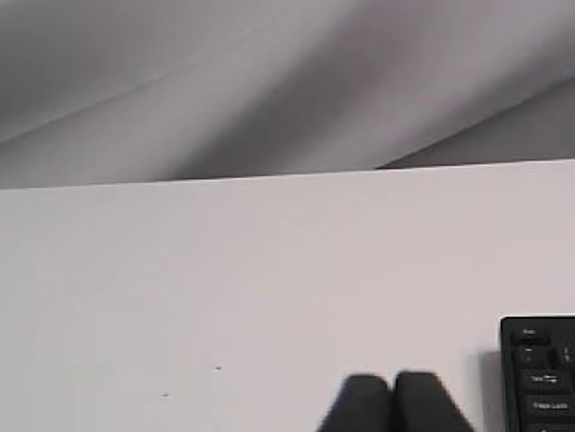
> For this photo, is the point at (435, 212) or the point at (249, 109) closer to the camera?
point at (435, 212)
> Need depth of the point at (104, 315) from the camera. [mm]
518
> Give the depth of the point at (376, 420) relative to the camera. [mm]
100
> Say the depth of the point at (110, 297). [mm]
536
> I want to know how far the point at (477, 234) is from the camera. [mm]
545
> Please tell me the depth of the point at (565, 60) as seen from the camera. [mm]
783
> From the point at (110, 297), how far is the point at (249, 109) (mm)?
317
